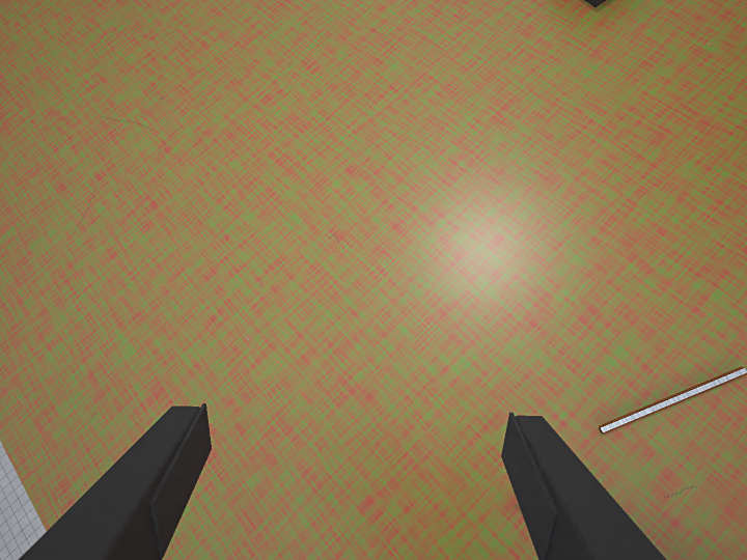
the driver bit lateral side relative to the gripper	right
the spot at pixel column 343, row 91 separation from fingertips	18cm
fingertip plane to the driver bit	5cm
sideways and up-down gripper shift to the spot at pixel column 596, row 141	right: 10cm / up: 5cm
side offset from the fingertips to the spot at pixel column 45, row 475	left: 13cm
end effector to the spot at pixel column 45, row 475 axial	7cm
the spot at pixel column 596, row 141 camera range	19cm
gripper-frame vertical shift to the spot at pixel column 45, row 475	down: 8cm
